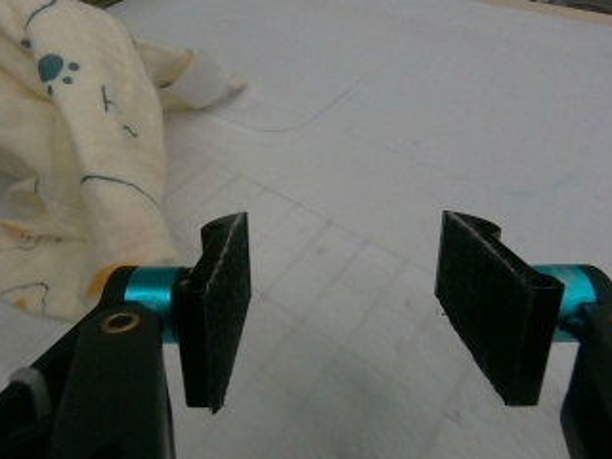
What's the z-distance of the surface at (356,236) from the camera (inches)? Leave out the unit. 7.3
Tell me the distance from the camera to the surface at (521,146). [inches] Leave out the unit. 8.5
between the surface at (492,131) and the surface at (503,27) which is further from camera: surface at (503,27)
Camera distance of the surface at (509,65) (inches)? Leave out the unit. 10.6
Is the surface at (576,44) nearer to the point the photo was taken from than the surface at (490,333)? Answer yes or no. No.
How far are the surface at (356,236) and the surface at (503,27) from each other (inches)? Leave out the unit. 9.0
